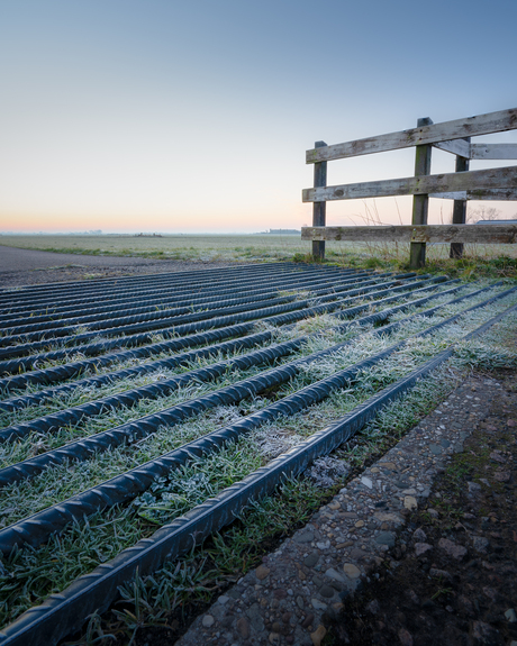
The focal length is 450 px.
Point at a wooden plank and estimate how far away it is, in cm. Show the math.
Location: (420, 199)
Opposite edges: (416, 269), (425, 117)
Apparent size = √((425 − 416)² + (269 − 117)²) = 152 px
True size ≈ 118.0 cm
Distance from the camera = focal length × true size / apparent size = 450 × 118.0 / 152 = 349.3 cm
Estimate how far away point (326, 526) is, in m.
1.084
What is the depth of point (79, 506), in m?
1.084
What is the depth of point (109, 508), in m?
1.109
